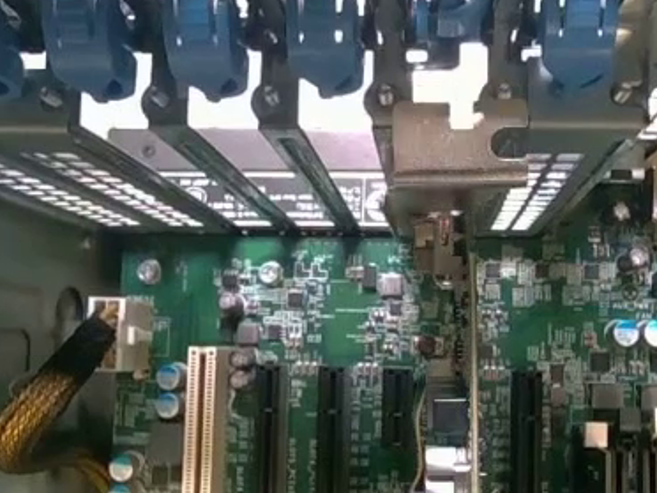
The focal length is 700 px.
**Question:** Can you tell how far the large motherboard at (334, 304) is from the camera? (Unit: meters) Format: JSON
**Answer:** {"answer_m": 0.230}

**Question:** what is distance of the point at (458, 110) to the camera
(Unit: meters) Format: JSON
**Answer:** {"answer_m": 0.121}

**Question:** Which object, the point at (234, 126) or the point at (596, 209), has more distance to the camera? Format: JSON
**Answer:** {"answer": "point at (596, 209)"}

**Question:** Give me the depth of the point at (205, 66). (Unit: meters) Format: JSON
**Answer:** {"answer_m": 0.118}

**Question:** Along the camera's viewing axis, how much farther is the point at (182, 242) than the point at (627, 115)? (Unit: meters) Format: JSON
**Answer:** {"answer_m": 0.124}

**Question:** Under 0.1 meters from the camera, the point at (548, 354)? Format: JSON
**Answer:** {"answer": false}

